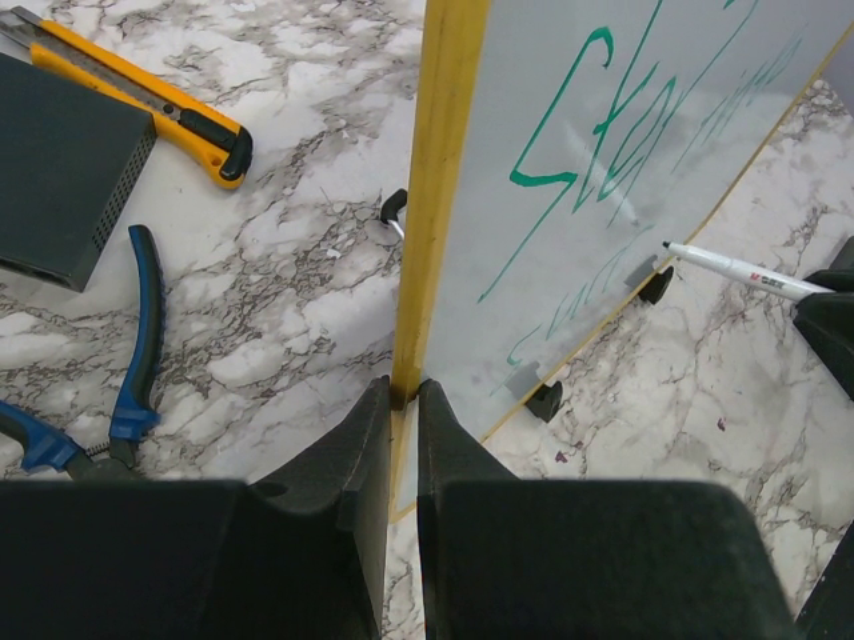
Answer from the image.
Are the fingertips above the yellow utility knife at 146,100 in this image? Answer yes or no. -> no
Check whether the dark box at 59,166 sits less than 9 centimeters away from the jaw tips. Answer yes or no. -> no
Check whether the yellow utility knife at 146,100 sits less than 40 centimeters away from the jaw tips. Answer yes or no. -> yes
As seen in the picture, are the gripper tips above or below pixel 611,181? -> below
